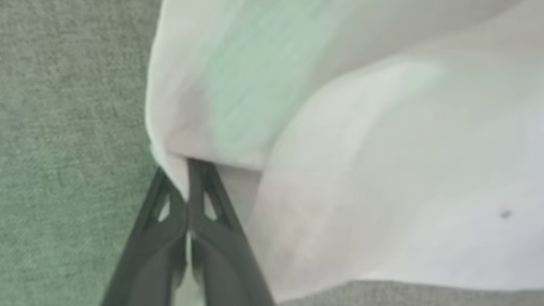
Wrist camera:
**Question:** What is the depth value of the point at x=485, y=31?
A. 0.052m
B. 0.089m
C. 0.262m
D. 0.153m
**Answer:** B

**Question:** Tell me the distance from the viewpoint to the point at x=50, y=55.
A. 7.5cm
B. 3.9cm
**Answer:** A

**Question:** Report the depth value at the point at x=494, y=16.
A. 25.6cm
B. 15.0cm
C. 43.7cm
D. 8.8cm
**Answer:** D

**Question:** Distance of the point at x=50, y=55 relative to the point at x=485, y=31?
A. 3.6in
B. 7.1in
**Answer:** A

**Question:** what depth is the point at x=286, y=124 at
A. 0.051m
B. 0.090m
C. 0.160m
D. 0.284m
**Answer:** B

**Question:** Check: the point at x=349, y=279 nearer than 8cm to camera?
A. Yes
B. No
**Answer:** B

